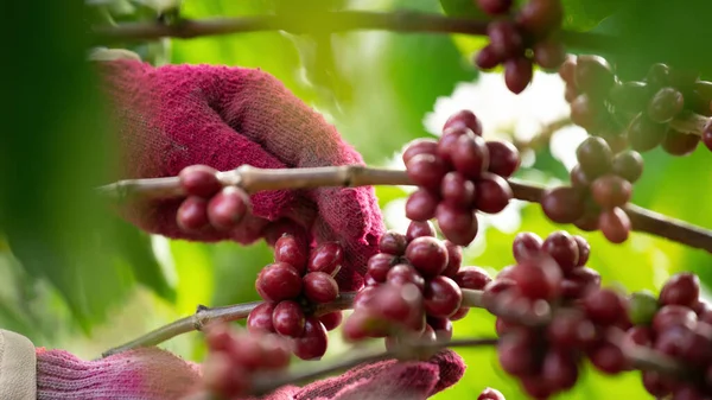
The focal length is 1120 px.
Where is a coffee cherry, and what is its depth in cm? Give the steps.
Position in the image: (279, 283)
Edge pixels: (255, 284), (300, 280)
Span in pixels = sqrt((300 - 255)^2 + (284 - 280)^2) = 45 px
Real span ≈ 1.6 cm
Depth = focal length * real span / span in pixels = 1120 * 1.6 / 45 = 39.8 cm
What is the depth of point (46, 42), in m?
0.226
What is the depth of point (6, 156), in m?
0.226
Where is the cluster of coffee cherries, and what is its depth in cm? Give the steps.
Position in the image: (413, 289)
Edge pixels: (349, 340), (461, 249)
Span in pixels = sqrt((461 - 349)^2 + (340 - 249)^2) = 144 px
Real span ≈ 4.7 cm
Depth = focal length * real span / span in pixels = 1120 * 4.7 / 144 = 36.6 cm
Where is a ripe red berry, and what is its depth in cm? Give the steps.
Position in the image: (470, 156)
Edge pixels: (465, 176), (474, 134)
Span in pixels = sqrt((474 - 465)^2 + (176 - 134)^2) = 43 px
Real span ≈ 1.3 cm
Depth = focal length * real span / span in pixels = 1120 * 1.3 / 43 = 33.9 cm
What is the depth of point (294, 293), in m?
0.400
